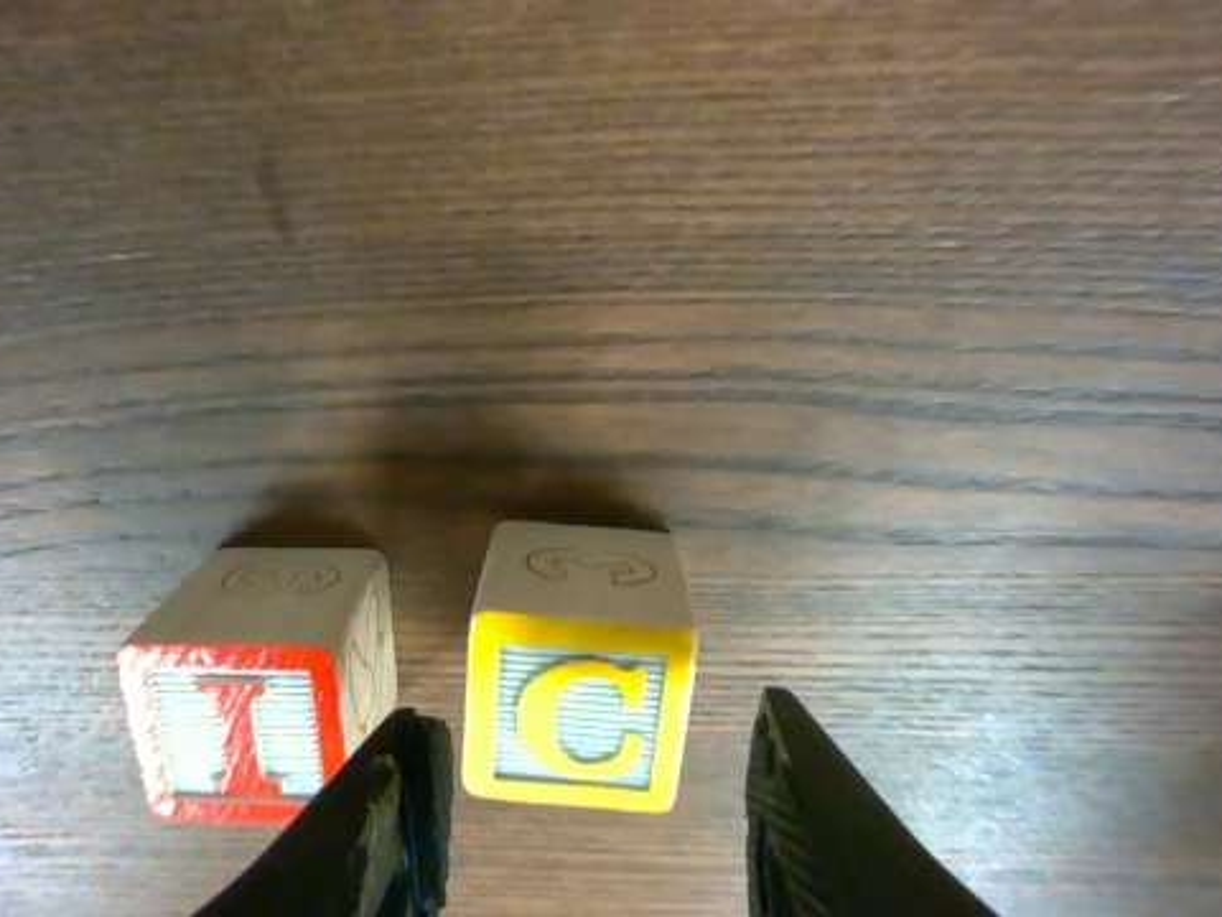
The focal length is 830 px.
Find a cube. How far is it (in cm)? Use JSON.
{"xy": [581, 661], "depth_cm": 10.8}
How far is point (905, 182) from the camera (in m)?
0.12
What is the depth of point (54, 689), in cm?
14.9
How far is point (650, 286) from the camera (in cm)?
12.3
